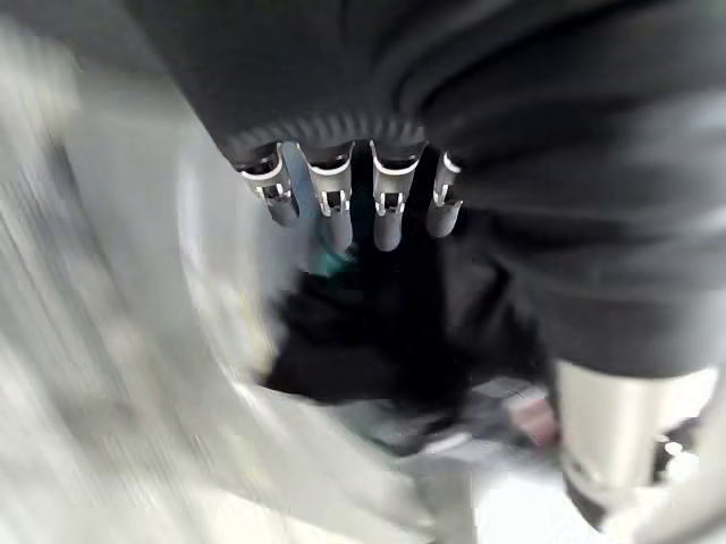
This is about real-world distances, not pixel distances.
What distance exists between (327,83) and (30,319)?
1.658 ft

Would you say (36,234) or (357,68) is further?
(36,234)

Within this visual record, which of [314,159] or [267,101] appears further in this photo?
[314,159]

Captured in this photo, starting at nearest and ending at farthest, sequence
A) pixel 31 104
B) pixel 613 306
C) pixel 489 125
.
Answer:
pixel 489 125 < pixel 613 306 < pixel 31 104

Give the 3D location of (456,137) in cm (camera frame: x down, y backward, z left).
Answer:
(-3.0, -6.9, -1.7)

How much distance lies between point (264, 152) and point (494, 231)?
6.7 centimetres

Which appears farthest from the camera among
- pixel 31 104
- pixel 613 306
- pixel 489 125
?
pixel 31 104

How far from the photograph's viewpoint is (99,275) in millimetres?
455

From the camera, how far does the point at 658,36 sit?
0.04 metres

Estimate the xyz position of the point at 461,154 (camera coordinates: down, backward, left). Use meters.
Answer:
(-0.028, -0.072, -0.018)

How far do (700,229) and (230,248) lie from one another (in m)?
0.35

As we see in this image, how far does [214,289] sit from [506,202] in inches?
14.41

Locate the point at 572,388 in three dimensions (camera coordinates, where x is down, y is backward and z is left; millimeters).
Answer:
(35, -132, -74)

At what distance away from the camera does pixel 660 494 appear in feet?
0.48

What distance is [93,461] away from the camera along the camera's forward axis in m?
0.45

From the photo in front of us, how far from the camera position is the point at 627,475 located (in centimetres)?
14.2

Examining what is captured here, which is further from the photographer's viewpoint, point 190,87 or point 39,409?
point 39,409

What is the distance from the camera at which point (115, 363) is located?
1.538 ft

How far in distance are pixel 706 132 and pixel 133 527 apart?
0.66 m

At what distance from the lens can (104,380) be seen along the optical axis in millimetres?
460

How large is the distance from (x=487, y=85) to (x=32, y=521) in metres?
0.60

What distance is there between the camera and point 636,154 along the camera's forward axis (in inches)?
2.16

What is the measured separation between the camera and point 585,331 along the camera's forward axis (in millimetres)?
108
